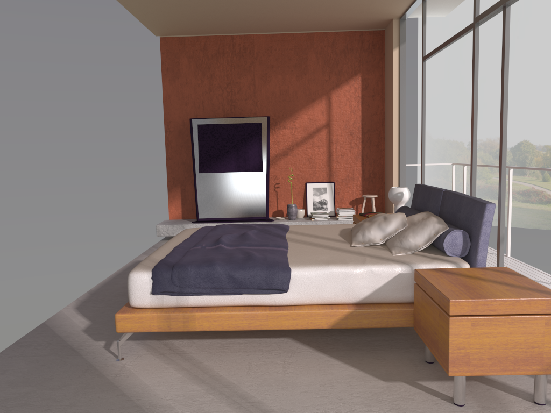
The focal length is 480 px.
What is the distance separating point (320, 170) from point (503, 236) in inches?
157

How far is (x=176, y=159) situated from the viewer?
301 inches

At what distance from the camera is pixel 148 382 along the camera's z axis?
2747mm

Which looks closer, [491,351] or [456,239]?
[491,351]

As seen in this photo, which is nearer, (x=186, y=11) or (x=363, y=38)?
(x=186, y=11)

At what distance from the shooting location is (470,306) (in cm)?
230

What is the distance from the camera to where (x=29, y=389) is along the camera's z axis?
8.86 ft

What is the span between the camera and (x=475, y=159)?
4297 mm

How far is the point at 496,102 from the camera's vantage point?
2175 centimetres

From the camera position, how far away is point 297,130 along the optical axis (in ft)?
24.8

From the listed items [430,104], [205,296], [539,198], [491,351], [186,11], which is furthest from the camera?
[430,104]

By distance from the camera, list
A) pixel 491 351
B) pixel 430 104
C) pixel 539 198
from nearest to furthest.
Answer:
pixel 491 351 < pixel 539 198 < pixel 430 104

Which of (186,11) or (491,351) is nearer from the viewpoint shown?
(491,351)

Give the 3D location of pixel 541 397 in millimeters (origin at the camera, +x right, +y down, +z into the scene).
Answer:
(1325, 954, 2381)

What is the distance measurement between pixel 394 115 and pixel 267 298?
4671 millimetres

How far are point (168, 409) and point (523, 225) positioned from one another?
73.5 feet

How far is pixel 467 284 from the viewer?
2558 mm

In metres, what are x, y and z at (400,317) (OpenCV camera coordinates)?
(0.78, 0.69, 2.99)

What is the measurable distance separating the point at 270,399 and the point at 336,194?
5.37 m

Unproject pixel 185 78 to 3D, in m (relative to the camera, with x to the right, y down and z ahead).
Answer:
(-1.41, -2.02, 7.49)

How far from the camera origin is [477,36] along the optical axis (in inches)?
165

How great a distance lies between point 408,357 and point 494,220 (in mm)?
21502

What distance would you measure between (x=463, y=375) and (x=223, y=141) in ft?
17.8
